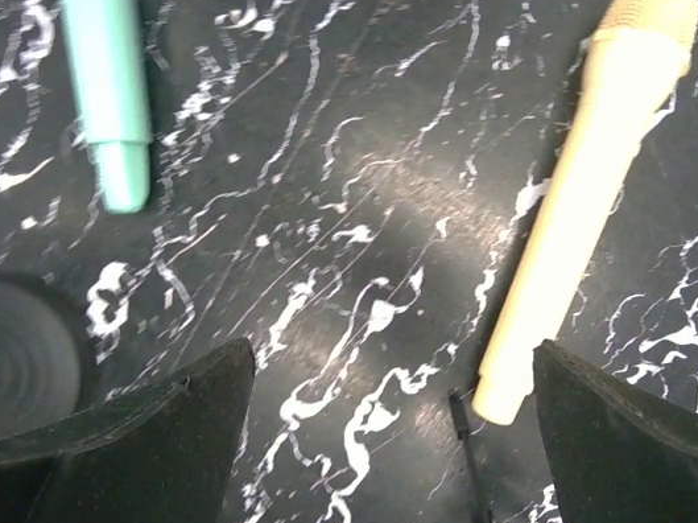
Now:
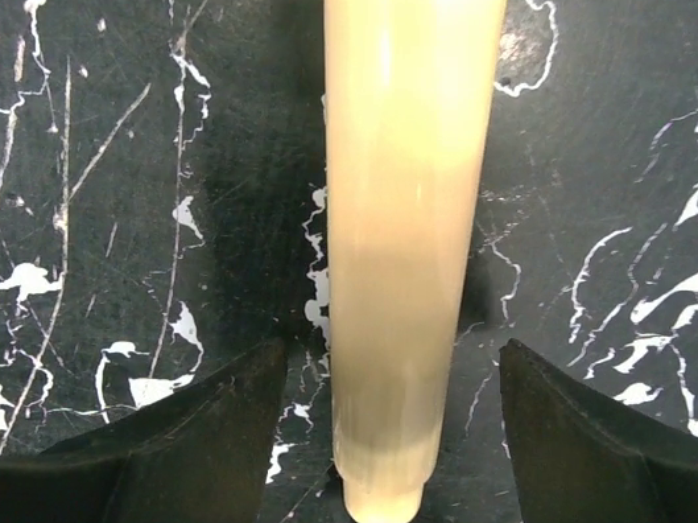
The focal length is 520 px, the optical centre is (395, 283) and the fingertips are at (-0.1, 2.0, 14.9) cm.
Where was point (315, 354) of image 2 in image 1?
[472, 315]
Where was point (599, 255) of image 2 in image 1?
[627, 305]
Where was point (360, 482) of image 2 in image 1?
[494, 378]
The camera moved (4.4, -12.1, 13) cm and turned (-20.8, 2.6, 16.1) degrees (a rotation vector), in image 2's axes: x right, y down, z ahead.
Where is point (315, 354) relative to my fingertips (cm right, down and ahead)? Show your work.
In image 1: (472, 315)
Lens distortion: small
Without the rotation = (472, 315) rotated by (20.8, -2.6, -16.1) degrees = (430, 103)
Parallax in y = 103 - 354 = -251 px
Pixels from centre = 103 - 283 = -180 px
Depth = (focal length * move down - pixels from centre * move ahead) / parallax = (520 * (-12.1) - (-180) * 13) / (-251) = (-6292 - (-2340)) / (-251) = -3952 / (-251) = 15.7 cm
Right of the camera = (x - centre x) * depth / focal length = (315 - 395) * 15.7 / 520 = -2.4 cm
Down from the camera = (y - centre y) * depth / focal length = (354 - 283) * 15.7 / 520 = 2.1 cm
Offset = (right, down, depth) - fingertips = (-2.4, 2.1, 15.7) - (-0.1, 2.0, 14.9) = (-2.3, 0.1, 0.8) cm
Would closing now pinch that exact spot? maybe
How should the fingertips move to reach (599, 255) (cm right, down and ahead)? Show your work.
In image 1: (627, 305)
Lens distortion: small
Without the rotation = (627, 305) rotated by (20.8, -2.6, -16.1) degrees = (585, 46)
Parallax in y = 46 - 255 = -209 px
Pixels from centre = 46 - 283 = -237 px
Depth = (focal length * move down - pixels from centre * move ahead) / parallax = (520 * (-12.1) - (-237) * 13) / (-209) = (-6292 - (-3081)) / (-209) = -3211 / (-209) = 15.4 cm
Right of the camera = (x - centre x) * depth / focal length = (599 - 395) * 15.4 / 520 = 6.0 cm
Down from the camera = (y - centre y) * depth / focal length = (255 - 283) * 15.4 / 520 = -0.8 cm
Offset = (right, down, depth) - fingertips = (6.0, -0.8, 15.4) - (-0.1, 2.0, 14.9) = (6.1, -2.8, 0.5) cm
Would closing now pinch that exact spot? no
